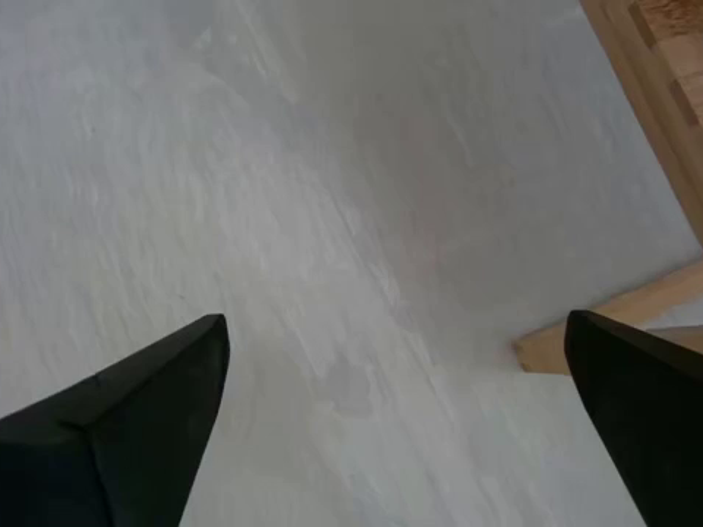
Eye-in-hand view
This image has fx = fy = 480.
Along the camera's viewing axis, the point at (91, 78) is 0.283 m out.
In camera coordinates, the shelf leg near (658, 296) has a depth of 0.312 m.
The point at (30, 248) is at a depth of 0.258 m.
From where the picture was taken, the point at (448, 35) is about 0.332 m away.
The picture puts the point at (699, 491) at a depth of 0.069 m.
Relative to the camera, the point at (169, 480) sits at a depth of 0.082 m.
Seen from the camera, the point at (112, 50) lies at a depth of 0.289 m.
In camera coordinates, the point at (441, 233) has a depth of 0.301 m.
